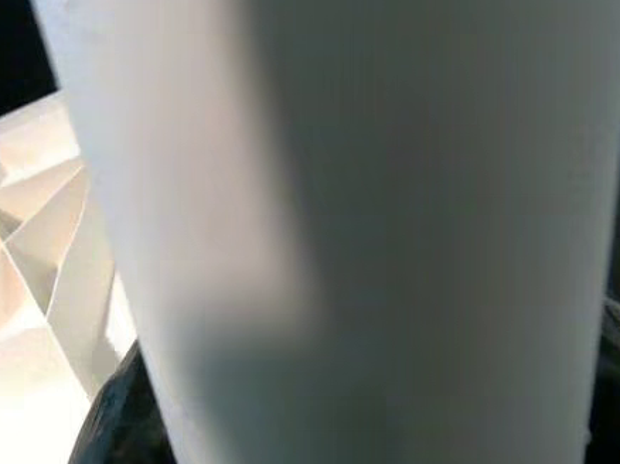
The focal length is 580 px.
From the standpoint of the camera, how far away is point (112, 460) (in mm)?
63

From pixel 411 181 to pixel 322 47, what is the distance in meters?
0.01

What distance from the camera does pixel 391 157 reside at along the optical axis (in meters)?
0.05

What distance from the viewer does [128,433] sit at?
0.07 m

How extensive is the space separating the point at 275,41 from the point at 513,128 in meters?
0.02

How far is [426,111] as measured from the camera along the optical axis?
4.6 centimetres

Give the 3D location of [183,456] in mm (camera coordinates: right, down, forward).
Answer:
(-14, 25, 64)

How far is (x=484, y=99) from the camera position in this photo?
0.05 metres

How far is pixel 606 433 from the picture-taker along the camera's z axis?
0.07 m

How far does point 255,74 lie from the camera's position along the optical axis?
44mm

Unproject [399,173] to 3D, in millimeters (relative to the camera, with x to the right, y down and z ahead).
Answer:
(7, -5, 48)

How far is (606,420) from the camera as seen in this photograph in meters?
0.07

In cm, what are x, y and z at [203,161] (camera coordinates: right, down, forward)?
(-0.9, -0.6, 4.9)

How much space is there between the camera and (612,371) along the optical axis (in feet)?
0.22
